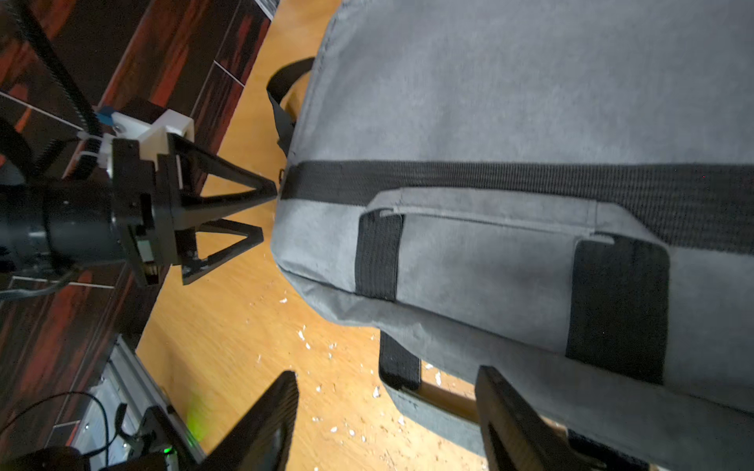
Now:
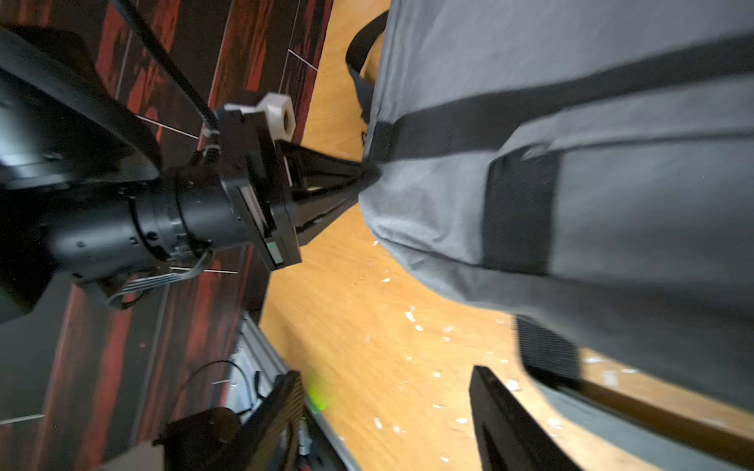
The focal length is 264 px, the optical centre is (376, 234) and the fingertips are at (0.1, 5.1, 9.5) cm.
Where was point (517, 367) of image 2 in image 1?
[378, 376]
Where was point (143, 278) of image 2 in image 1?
out of view
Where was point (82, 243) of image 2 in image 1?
out of view
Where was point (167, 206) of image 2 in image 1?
[27, 213]
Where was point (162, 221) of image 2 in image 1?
[17, 228]
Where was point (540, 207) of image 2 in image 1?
[392, 251]
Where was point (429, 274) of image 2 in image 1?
[316, 299]
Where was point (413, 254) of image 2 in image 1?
[307, 283]
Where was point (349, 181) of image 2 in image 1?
[247, 194]
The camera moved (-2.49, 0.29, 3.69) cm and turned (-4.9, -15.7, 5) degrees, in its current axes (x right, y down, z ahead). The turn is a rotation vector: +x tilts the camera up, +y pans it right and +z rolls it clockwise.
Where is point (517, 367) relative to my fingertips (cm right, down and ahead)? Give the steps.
Match in image 1: (378, 376)
Lens distortion: small
Corrected for the turn = (378, 376) rotated by (4.9, 15.7, -5) degrees = (462, 350)
Parallax in x = 462 - 517 = -55 px
Pixels from centre = 462 - 376 = 86 px
Depth = (focal length * move right - pixels from centre * move ahead) / parallax = (264 * (-2.49) - 86 * 3.69) / (-55) = (-657.36 - 317.34) / (-55) = -974.7 / (-55) = 17.7 cm
Right of the camera: about 9.4 cm
Down from the camera: about 8.4 cm
Offset = (right, down, depth) - fingertips = (9.4, 8.4, 17.7) - (0.1, 5.1, 9.5) = (9.3, 3.3, 8.2) cm
Is that point where the fingertips would close? no
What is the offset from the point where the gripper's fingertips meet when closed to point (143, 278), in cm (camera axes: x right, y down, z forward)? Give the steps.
Match in image 1: out of view, so can't triangulate
Depth by eye: about 17.8 cm
Right of the camera: about -15.8 cm
Down from the camera: about 2.8 cm
Offset = (right, down, depth) - fingertips = (-15.8, 2.8, 17.8) - (0.1, 5.1, 9.5) = (-15.9, -2.3, 8.3) cm
Is that point where the fingertips would close? no
